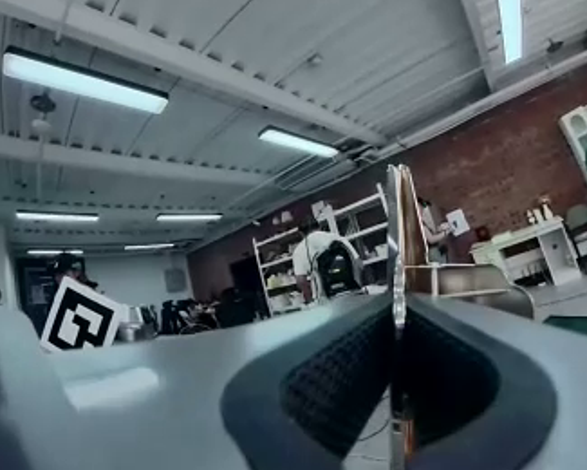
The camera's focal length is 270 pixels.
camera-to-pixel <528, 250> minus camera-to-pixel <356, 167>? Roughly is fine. approx. -1.5 metres
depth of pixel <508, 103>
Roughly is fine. approx. 2.6 metres
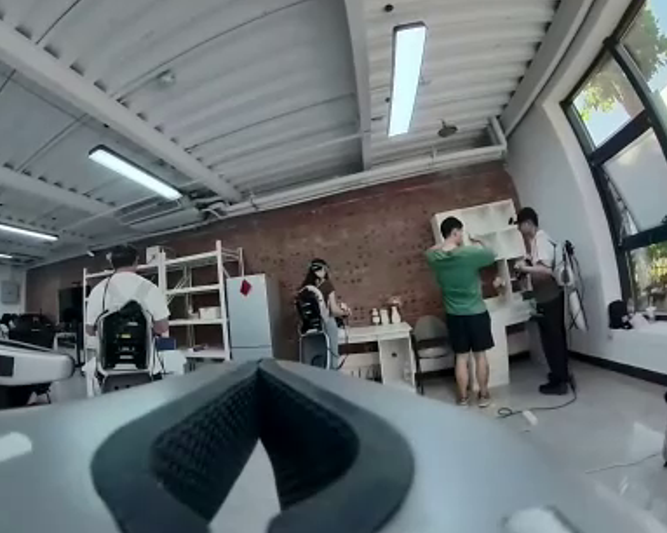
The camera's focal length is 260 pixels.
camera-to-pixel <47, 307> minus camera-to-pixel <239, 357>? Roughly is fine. approx. 0.6 metres
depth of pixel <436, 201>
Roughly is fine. approx. 3.3 metres
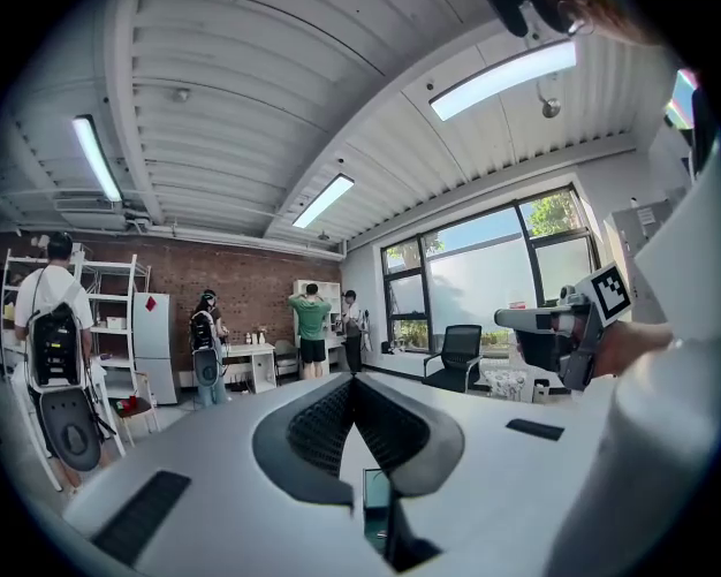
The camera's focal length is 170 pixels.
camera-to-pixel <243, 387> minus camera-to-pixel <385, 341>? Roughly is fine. approx. -1.0 metres
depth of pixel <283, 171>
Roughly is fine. approx. 1.7 metres
